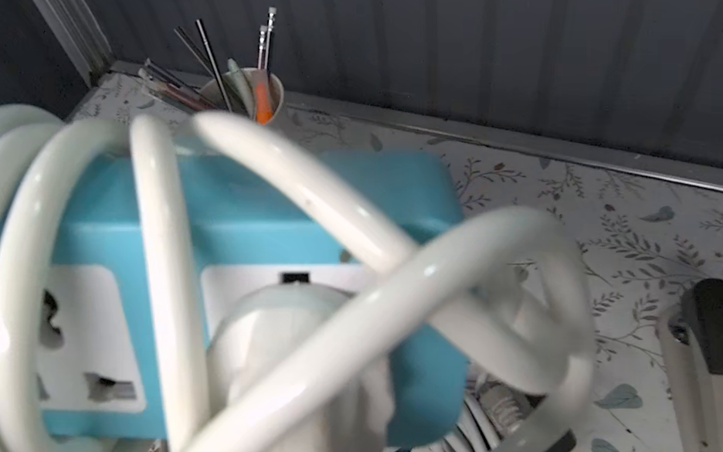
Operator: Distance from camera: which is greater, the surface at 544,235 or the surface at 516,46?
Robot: the surface at 516,46
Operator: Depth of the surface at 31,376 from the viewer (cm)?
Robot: approx. 7.6 cm
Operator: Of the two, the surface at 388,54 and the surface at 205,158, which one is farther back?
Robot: the surface at 388,54
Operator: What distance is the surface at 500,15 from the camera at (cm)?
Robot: approx. 50.6 cm
